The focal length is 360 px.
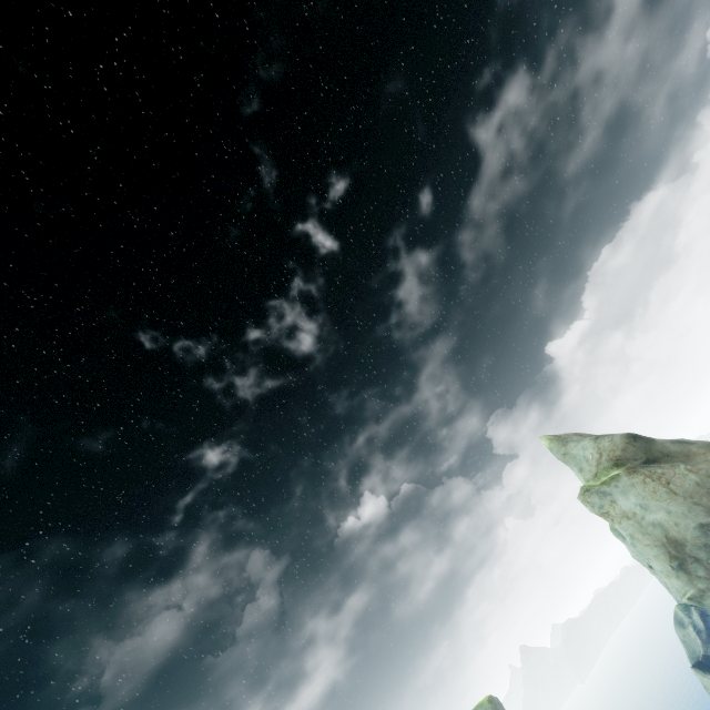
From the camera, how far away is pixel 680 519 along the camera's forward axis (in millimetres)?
30062

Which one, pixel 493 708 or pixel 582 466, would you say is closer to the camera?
pixel 582 466

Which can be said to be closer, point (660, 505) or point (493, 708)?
point (660, 505)

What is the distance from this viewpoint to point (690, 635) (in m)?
40.6

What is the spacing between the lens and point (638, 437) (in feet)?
117

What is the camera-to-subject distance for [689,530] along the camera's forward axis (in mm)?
29516

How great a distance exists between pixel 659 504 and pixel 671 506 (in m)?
0.83

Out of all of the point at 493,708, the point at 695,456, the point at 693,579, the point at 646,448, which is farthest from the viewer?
the point at 493,708

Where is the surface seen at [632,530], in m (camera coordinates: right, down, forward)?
(25.29, 16.00, 32.31)

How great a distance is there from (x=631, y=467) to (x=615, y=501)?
369 cm

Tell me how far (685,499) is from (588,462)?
322 inches

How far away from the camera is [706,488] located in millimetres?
29859

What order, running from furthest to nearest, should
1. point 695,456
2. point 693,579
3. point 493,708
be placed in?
1. point 493,708
2. point 695,456
3. point 693,579

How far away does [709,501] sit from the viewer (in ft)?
96.5

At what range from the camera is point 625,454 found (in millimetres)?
35375

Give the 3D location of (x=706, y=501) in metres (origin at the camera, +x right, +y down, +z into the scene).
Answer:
(29.19, 12.22, 29.52)

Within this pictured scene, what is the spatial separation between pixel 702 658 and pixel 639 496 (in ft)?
78.0

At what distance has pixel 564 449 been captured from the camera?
133ft

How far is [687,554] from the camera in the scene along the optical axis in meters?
29.4

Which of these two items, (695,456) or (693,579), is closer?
(693,579)

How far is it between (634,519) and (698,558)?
4.60m

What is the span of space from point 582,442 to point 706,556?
1282cm

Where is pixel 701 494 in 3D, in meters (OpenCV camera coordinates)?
(29.17, 11.72, 29.88)
